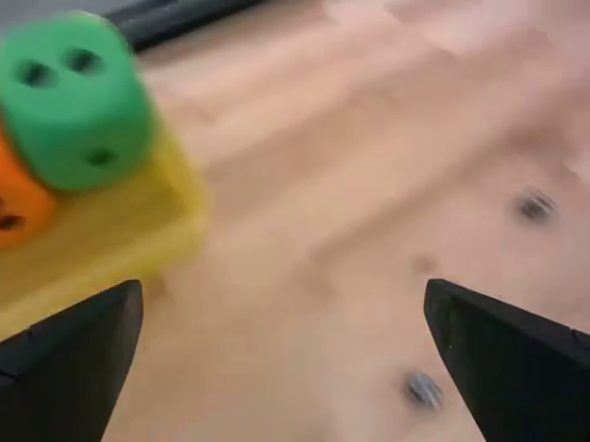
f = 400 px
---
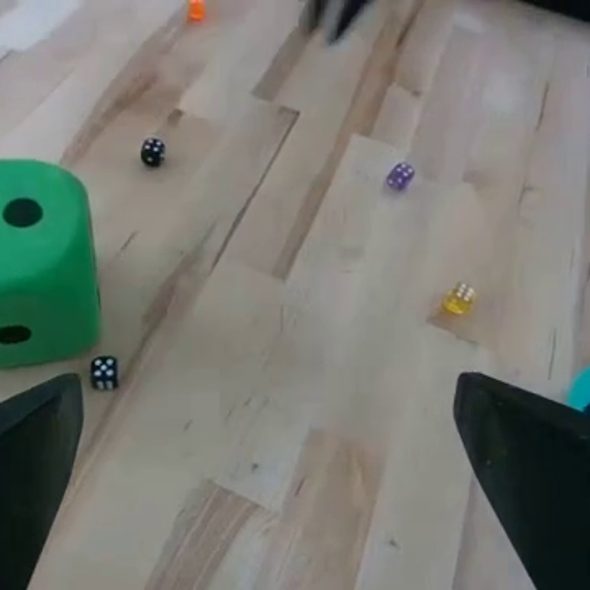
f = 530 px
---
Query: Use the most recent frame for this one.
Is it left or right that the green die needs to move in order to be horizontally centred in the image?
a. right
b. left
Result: a
